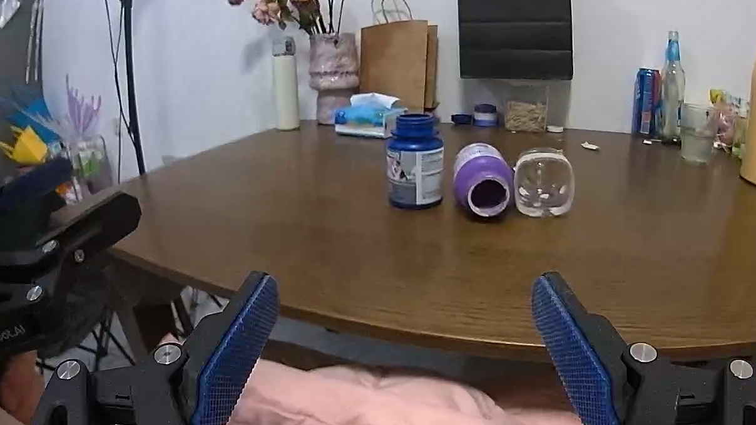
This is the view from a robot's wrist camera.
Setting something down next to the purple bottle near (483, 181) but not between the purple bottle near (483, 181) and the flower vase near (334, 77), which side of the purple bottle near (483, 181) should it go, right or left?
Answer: Right.
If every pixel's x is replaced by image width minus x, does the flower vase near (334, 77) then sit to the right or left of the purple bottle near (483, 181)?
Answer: Right.
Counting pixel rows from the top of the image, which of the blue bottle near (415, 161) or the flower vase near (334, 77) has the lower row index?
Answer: The flower vase.
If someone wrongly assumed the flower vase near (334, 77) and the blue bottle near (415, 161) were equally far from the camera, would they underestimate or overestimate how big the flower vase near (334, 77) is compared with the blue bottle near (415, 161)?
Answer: Underestimate.
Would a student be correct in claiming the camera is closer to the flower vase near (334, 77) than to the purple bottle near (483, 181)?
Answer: No.
